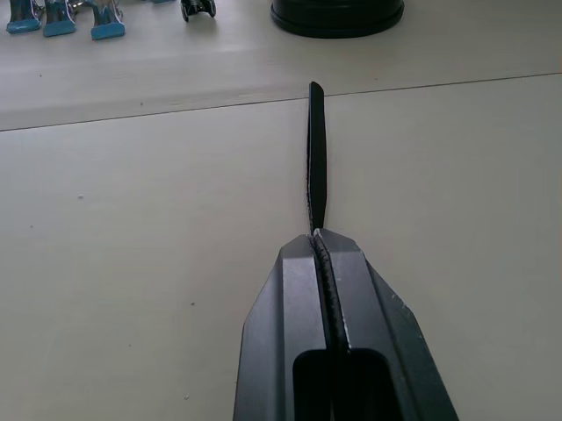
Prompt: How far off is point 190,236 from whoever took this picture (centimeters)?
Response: Approx. 9.9 centimetres.

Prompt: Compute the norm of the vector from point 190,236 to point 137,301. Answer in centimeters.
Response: Approx. 2.2 centimetres.

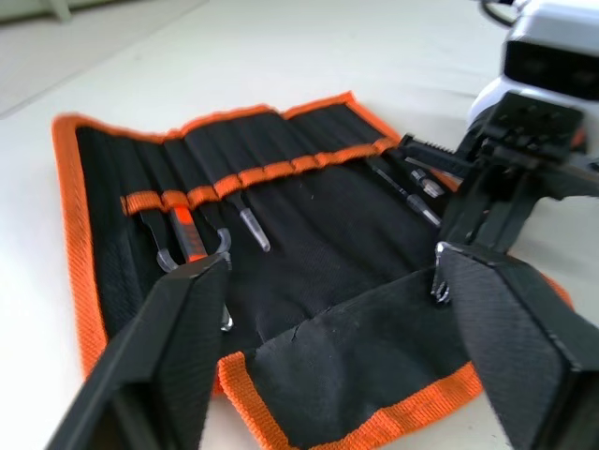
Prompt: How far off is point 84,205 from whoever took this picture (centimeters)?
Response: Approx. 16.6 centimetres.

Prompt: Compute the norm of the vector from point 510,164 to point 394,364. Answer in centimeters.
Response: Approx. 10.4 centimetres.

